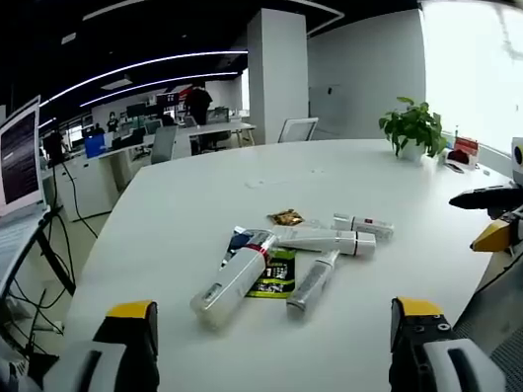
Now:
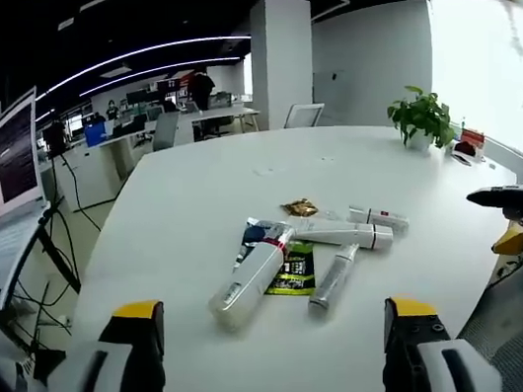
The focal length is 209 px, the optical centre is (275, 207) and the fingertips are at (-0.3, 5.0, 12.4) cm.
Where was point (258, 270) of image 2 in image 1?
[238, 273]
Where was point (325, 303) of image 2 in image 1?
[302, 305]
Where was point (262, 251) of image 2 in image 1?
[244, 255]
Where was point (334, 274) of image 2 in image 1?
[312, 278]
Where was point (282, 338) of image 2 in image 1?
[261, 338]
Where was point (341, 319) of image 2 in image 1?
[321, 321]
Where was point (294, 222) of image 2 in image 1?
[278, 230]
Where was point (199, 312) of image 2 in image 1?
[183, 311]
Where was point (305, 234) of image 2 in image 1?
[288, 241]
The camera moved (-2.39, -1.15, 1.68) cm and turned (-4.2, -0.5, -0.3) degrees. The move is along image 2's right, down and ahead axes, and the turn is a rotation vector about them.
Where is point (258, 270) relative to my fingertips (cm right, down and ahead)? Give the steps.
Same point in image 1: (238, 273)
Lens distortion: small
Corrected for the turn = (238, 273) rotated by (4.2, 0.5, 0.3) degrees = (240, 256)
Parallax in x = 240 − 258 = -18 px
Pixels from centre = 240 − 275 = -35 px
Depth = (focal length × move right − pixels from centre × move ahead) ÷ parallax = (209 × (-2.39) − (-35) × 1.68) ÷ (-18) = (-499.51 − (-58.8)) ÷ (-18) = -440.71 ÷ (-18) = 24.5 cm
Right of the camera ≈ -2.1 cm
Down from the camera ≈ 7.6 cm
From the fingertips = (right, down, depth) − fingertips = (-2.1, 7.6, 24.5) − (-0.3, 5.0, 12.4) = (-1.8, 2.6, 12.1) cm
Between the fingers? no
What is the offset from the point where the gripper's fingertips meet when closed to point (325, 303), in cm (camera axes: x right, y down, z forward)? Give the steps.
Same point in image 1: (302, 305)
Lens distortion: too large to triangulate
Estimated depth ≈ 21.6 cm
Right of the camera ≈ 5.7 cm
Down from the camera ≈ 10.9 cm
From the fingertips = (right, down, depth) − fingertips = (5.7, 10.9, 21.6) − (-0.3, 5.0, 12.4) = (6.0, 5.9, 9.2) cm
Between the fingers? no
